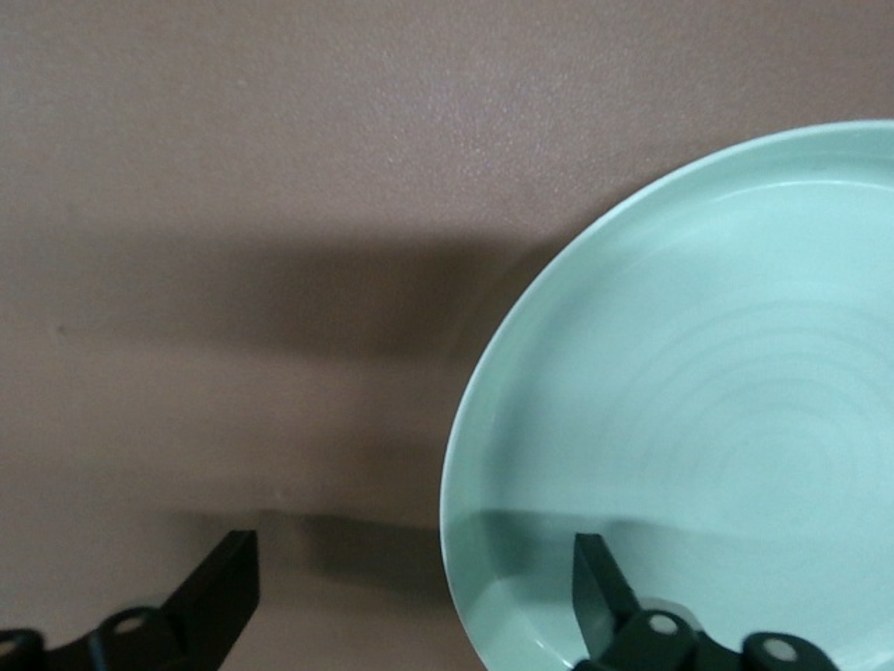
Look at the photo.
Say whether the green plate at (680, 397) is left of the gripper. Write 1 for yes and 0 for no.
0
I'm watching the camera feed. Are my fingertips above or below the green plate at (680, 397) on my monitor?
below
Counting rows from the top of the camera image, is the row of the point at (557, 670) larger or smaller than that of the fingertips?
larger
